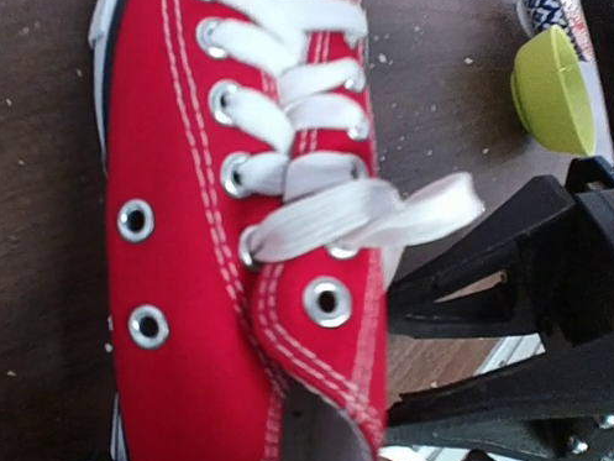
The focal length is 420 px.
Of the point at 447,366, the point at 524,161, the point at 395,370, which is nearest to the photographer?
the point at 395,370

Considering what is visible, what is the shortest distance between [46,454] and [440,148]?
0.730ft

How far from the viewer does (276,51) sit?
3.58 inches

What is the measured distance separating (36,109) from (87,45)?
2.6 centimetres

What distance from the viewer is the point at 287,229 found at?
0.248 feet

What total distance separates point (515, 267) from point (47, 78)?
0.523 ft

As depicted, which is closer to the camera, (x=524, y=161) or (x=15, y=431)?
(x=15, y=431)

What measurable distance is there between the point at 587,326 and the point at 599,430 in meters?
0.039

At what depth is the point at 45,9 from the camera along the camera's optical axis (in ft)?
0.313

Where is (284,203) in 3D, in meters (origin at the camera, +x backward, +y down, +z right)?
(-0.082, -0.005, -0.004)

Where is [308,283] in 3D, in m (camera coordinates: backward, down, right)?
(-0.075, 0.010, 0.000)

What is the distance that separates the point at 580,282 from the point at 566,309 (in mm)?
18

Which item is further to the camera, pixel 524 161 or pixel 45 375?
pixel 524 161

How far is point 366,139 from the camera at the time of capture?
0.318ft

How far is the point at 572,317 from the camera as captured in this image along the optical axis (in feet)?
0.421

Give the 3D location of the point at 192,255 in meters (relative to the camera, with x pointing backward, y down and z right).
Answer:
(-0.074, 0.004, -0.021)

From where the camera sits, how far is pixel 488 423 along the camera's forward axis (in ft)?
0.299

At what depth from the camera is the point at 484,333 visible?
0.480 ft

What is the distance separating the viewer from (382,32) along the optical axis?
196 millimetres

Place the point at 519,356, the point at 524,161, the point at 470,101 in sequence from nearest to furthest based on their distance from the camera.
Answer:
1. the point at 470,101
2. the point at 519,356
3. the point at 524,161

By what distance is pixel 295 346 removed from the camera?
0.073 metres

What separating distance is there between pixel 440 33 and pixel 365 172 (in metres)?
0.199

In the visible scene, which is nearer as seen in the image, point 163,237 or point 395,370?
point 163,237
